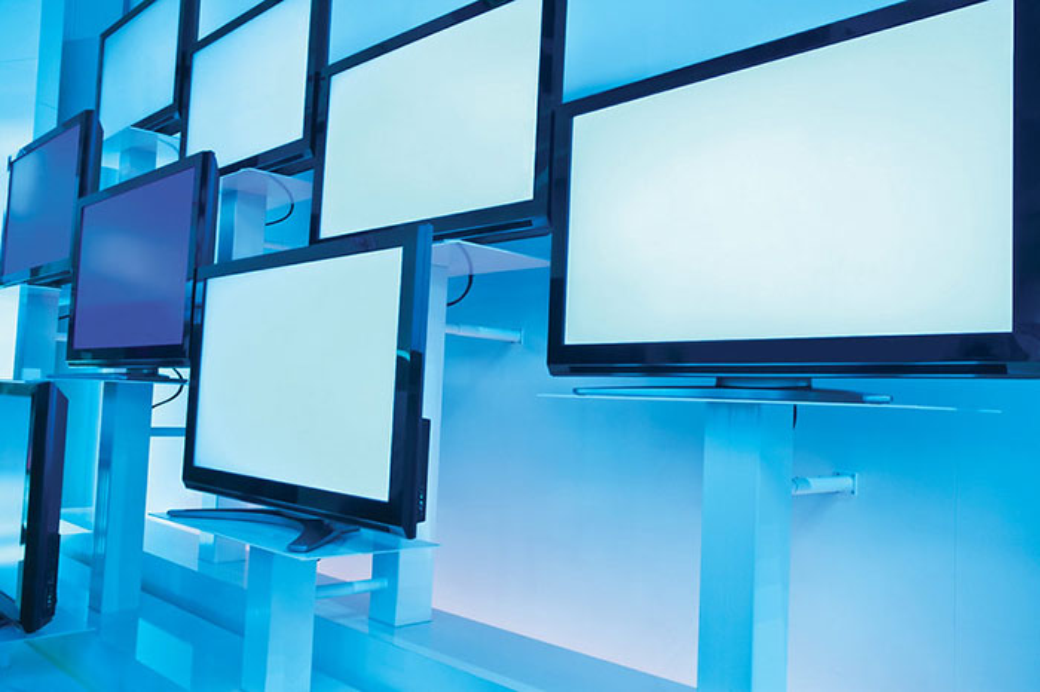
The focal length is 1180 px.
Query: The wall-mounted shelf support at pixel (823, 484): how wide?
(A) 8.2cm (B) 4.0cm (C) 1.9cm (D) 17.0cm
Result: (B)
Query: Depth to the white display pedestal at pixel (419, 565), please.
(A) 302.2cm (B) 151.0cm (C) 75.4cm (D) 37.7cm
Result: (A)
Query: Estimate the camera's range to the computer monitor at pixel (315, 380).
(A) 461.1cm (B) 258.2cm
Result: (B)
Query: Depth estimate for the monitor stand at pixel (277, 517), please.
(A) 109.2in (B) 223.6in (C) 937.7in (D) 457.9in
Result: (A)
